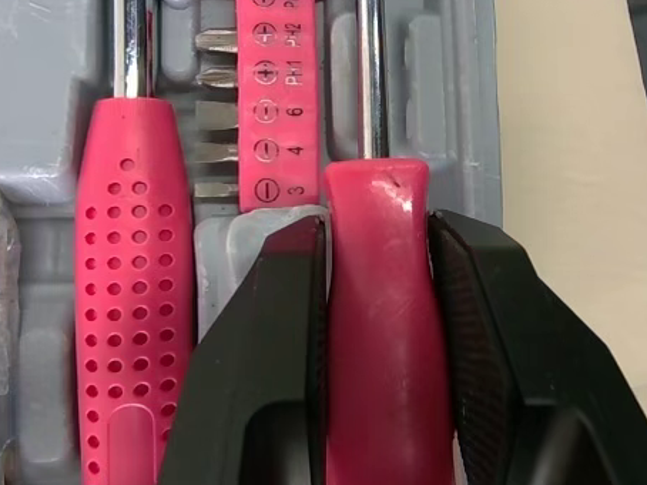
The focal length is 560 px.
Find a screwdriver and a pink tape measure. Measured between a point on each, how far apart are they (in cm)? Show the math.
Screwdriver: at (133, 213), depth ≈ 10.5 cm
Pink tape measure: at (275, 12), depth ≈ 11.4 cm
Difference in the image plane ≈ 4.8 cm
Depth difference = 11.4 - 10.5 = 0.9 cm
Straight-line distance = √(difference in the image plane² + depth difference²) = √(4.8² + 0.9²) = 4.9 cm
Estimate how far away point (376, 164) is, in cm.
9.6
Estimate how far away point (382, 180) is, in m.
0.09
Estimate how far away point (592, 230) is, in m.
0.13
